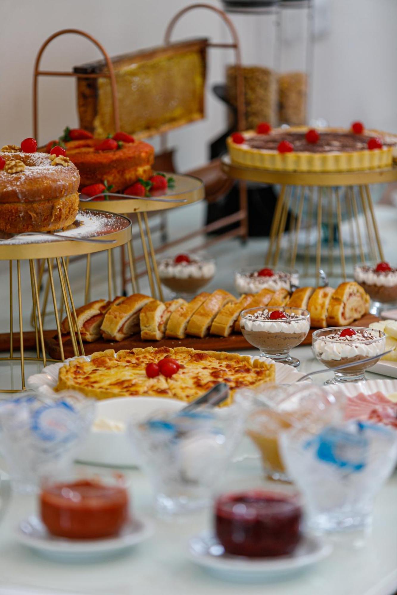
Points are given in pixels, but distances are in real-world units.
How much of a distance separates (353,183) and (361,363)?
193 centimetres

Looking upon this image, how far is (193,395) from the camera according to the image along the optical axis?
10.8 feet

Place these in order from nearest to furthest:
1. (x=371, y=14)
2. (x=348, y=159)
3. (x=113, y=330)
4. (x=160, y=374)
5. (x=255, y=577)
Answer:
(x=255, y=577) < (x=160, y=374) < (x=113, y=330) < (x=348, y=159) < (x=371, y=14)

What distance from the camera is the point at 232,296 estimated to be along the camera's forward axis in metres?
4.84

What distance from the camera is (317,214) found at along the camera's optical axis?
6.52 metres

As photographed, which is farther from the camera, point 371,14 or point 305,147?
point 371,14

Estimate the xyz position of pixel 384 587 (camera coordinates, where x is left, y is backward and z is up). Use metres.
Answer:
(-0.30, -2.37, -0.46)

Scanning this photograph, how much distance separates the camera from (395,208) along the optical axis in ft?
30.3

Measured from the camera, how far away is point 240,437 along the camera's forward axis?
2.58 meters

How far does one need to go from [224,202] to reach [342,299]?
3803 millimetres

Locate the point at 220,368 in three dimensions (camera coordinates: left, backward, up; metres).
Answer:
(-0.05, -3.61, -0.17)

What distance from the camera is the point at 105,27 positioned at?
783 centimetres

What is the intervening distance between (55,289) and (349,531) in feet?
13.9

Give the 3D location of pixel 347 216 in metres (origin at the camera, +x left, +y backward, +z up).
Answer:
(-0.79, -7.90, 0.43)

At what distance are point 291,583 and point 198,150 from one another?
793 centimetres

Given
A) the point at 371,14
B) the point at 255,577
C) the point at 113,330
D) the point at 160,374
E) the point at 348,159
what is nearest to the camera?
the point at 255,577

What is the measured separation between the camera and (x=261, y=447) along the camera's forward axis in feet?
9.21

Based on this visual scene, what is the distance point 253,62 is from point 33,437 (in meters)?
5.72

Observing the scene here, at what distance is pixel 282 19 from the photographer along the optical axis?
8.02m

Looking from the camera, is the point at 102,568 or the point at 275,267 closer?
the point at 102,568

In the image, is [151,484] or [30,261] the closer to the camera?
[151,484]

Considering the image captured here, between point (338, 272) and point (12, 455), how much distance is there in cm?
451

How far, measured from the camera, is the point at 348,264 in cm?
730
